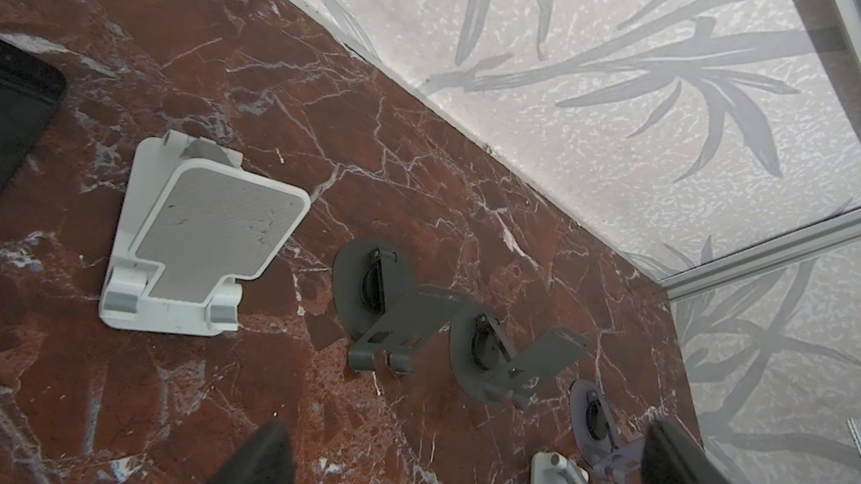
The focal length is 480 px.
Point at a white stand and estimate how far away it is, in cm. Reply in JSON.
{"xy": [209, 219], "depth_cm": 23.6}
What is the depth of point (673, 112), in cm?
60.7
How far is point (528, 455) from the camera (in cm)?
43.7
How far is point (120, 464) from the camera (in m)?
0.231
